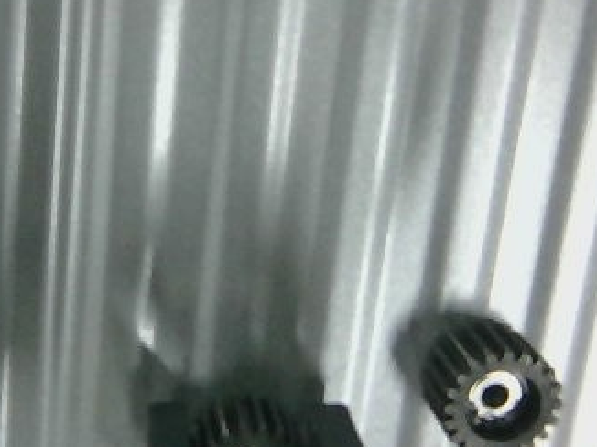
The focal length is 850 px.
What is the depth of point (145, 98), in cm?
14.6
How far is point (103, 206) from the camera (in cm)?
15.0
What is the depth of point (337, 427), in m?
0.145
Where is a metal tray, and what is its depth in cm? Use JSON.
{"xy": [341, 41], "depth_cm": 14.4}
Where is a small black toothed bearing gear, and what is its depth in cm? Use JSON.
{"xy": [493, 392], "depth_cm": 15.0}
